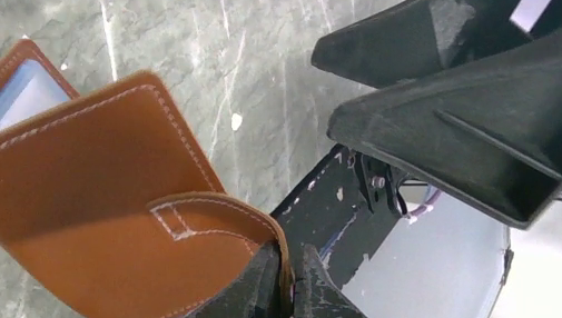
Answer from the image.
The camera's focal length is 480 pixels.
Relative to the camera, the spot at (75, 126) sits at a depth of 144 mm.
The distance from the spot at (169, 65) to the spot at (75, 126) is 123 mm.
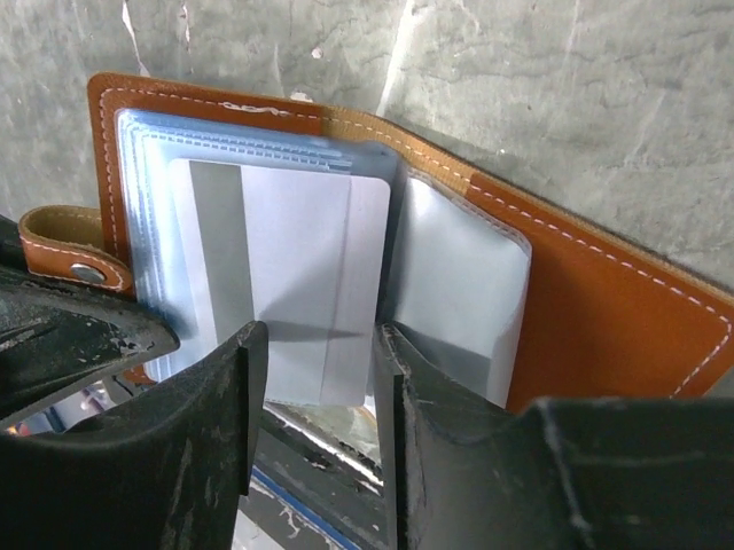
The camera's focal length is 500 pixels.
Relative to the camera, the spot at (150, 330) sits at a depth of 146 mm.
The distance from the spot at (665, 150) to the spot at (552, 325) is 44 mm.
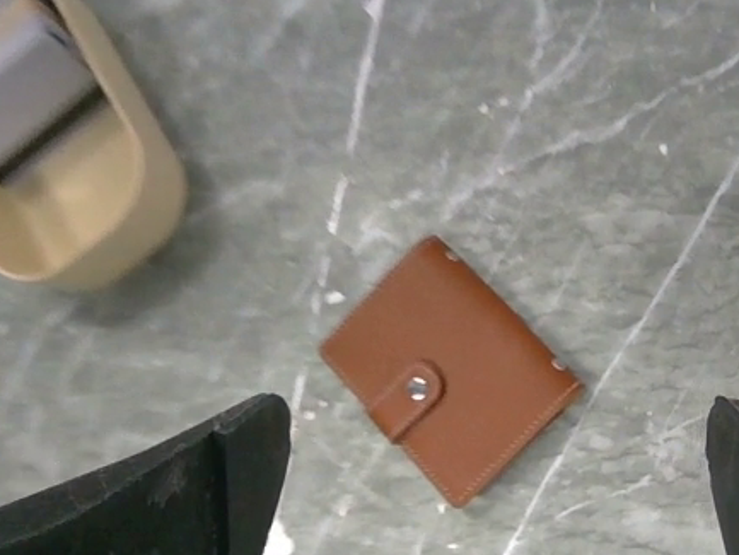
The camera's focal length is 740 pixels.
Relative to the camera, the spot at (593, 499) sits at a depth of 313 mm.
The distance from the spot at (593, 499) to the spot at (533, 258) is 116 mm.
